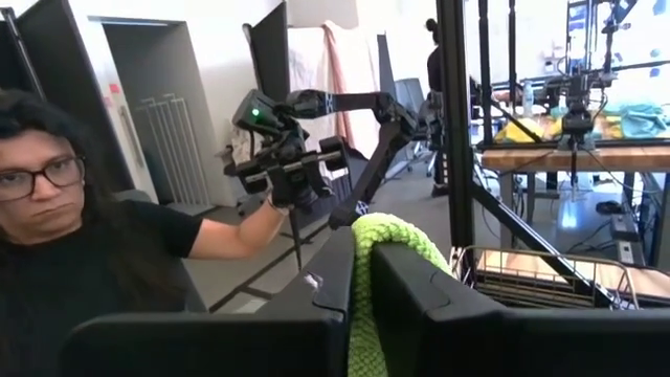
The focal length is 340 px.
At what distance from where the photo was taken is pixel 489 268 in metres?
0.690

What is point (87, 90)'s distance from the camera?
1347 millimetres

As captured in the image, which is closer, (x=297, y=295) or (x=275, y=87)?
(x=297, y=295)

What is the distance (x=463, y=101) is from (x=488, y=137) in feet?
4.178

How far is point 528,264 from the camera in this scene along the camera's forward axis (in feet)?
2.200

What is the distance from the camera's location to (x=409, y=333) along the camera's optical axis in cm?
6.7

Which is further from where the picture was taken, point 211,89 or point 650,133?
point 211,89

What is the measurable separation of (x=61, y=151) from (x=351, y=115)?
3.006 meters

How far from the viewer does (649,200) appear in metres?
1.843

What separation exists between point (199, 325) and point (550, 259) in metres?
0.647

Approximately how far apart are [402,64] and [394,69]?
0.136 m

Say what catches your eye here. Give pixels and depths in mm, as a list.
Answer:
- person (72, 251): 564 mm
- lime green towel (389, 233): 94 mm

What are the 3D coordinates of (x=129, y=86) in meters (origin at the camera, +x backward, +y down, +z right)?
(-4.163, -1.252, -2.517)

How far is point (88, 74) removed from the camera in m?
1.326

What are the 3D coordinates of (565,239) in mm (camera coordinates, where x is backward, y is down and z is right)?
(-2035, 309, 1401)

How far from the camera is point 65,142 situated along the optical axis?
52.7 centimetres

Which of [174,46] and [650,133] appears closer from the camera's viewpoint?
[650,133]

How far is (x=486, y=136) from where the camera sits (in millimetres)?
1688
